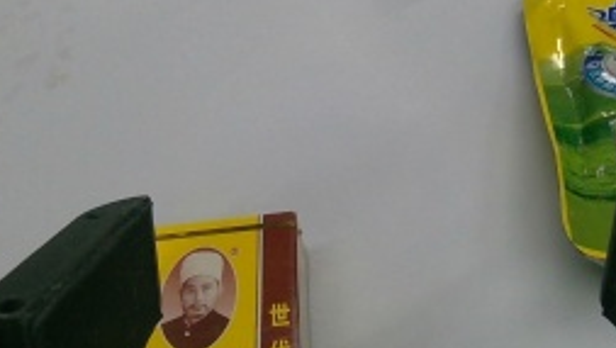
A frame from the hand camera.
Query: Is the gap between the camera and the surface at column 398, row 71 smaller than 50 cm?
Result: Yep.
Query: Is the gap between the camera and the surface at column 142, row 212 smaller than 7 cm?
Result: Nope.
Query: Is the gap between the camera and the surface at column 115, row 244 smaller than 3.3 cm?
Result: Nope.
